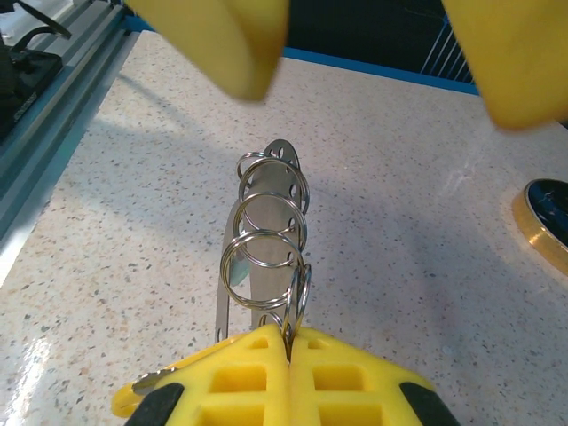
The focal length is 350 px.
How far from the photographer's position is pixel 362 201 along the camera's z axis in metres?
0.329

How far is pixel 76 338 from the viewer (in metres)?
0.188

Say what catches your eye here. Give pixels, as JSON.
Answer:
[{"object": "keyring", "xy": [264, 233]}]

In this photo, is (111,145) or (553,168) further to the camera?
(553,168)

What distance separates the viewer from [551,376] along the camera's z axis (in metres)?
0.240

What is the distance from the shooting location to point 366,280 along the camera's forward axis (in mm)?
263

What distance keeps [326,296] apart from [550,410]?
160 millimetres

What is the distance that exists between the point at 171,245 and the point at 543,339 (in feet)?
0.940

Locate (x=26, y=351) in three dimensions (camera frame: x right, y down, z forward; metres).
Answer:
(-0.135, 0.070, 0.178)

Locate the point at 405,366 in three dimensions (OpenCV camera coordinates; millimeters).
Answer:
(77, 96, 221)

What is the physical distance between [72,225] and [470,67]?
0.254 meters

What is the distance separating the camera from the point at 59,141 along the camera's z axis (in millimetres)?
303

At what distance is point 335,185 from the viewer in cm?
33.6

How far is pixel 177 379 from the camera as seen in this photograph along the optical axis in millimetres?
65

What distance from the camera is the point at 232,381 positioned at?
72 mm

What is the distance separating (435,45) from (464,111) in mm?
155

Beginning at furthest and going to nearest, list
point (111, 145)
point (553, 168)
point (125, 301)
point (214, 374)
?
point (553, 168)
point (111, 145)
point (125, 301)
point (214, 374)
